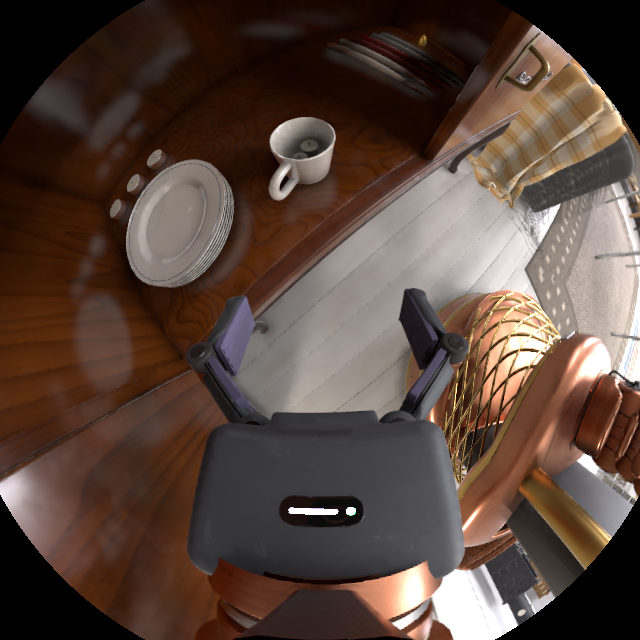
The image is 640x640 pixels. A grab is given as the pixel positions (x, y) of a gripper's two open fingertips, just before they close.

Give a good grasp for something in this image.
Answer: [[129, 199], [145, 172]]

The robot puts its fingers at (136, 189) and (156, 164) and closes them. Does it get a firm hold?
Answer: No

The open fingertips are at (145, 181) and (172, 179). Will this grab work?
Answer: No

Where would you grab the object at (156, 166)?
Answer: [[148, 173], [168, 148]]

